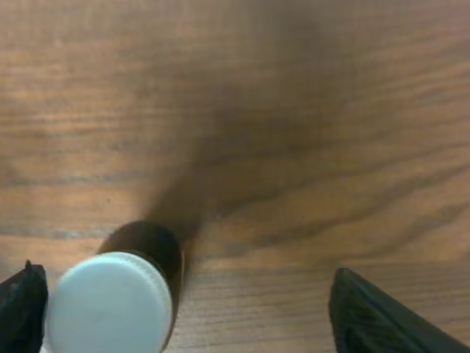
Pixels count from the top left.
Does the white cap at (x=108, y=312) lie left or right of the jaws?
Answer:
left
